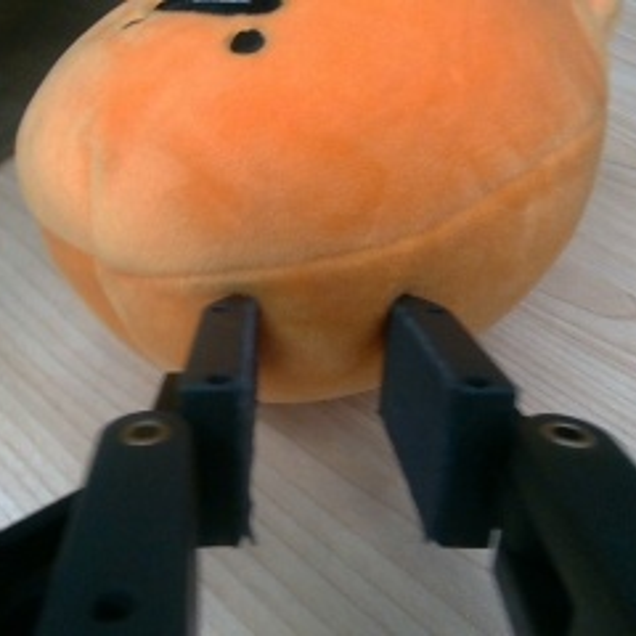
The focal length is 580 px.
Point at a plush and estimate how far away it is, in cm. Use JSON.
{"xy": [316, 155], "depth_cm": 9.1}
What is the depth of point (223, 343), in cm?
8.3
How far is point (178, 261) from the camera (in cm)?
9.6
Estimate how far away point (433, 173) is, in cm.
9.3
